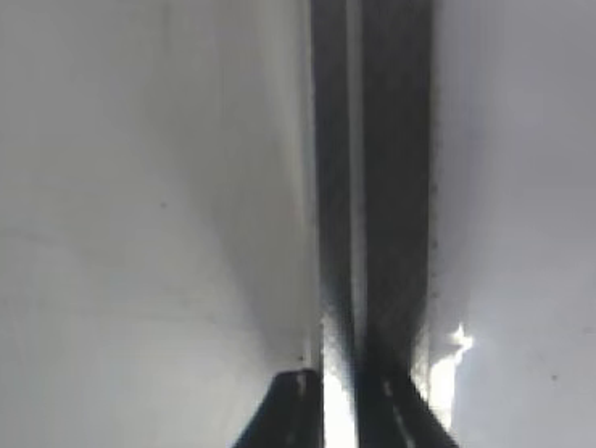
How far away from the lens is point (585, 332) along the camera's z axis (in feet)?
0.397

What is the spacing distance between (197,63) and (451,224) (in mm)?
43

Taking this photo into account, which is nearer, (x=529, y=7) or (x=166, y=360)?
(x=529, y=7)

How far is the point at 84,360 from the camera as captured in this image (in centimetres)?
13.0

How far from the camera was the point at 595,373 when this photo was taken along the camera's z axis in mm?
123

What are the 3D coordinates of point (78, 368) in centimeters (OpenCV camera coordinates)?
(-3.6, 2.3, 13.0)

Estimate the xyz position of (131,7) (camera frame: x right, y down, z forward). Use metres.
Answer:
(-0.023, -0.029, 0.108)

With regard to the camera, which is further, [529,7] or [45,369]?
[45,369]

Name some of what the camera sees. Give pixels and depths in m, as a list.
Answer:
- metal frame strip (340, 149): 0.113 m

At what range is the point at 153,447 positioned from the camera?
135 mm

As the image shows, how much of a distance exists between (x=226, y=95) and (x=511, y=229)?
0.150ft

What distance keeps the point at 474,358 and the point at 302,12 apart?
59 mm

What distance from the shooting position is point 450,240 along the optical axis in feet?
0.384

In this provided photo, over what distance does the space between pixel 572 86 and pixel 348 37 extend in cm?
3.1

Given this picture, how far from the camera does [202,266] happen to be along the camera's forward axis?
0.122 m

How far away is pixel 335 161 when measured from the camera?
0.114 m

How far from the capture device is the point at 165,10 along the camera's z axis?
0.355 ft
